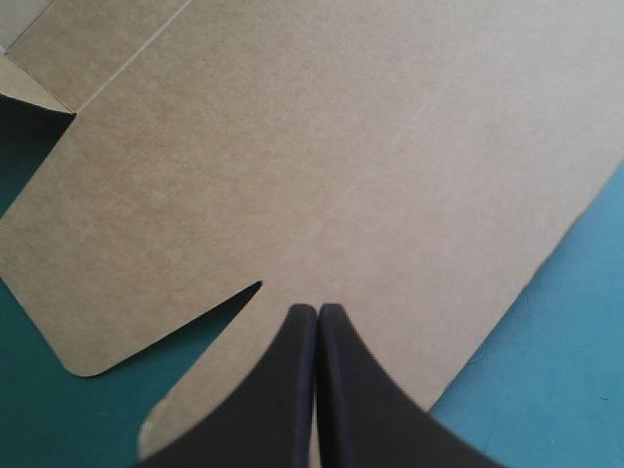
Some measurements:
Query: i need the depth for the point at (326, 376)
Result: 3.6 inches.
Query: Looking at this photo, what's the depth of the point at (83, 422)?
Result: 9.1 inches.
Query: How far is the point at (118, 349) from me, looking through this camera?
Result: 10.0 inches.
